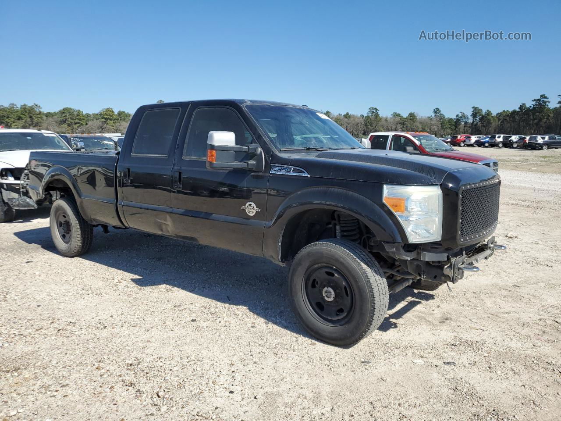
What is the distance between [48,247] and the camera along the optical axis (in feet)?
22.0

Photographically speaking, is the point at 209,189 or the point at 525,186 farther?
the point at 525,186

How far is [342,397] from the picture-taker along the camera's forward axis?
2.86 m

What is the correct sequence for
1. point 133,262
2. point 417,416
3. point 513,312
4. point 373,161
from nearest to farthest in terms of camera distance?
point 417,416
point 373,161
point 513,312
point 133,262

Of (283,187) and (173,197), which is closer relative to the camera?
(283,187)

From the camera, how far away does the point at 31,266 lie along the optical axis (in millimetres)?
5672

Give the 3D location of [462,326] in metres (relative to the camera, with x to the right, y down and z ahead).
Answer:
(1.67, 1.07, 3.95)

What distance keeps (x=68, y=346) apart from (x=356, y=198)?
2.63 m

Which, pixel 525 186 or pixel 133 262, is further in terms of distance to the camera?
pixel 525 186

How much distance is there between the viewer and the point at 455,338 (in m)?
3.71

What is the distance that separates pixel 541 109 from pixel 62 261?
294 ft

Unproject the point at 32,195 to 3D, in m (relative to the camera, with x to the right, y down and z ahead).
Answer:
(-3.77, -0.23, 6.53)

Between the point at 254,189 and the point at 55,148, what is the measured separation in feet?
25.8

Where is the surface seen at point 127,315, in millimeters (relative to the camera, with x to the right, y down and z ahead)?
(-1478, 1016, 4156)

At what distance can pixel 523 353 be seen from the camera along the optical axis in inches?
135

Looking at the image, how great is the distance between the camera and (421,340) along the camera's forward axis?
12.1 feet

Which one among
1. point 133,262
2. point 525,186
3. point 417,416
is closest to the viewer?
point 417,416

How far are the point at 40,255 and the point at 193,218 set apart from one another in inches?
126

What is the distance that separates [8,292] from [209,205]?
8.24 feet

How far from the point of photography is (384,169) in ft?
10.8

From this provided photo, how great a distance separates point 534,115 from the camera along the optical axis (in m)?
78.9

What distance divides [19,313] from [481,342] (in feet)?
14.0

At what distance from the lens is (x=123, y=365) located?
322 centimetres
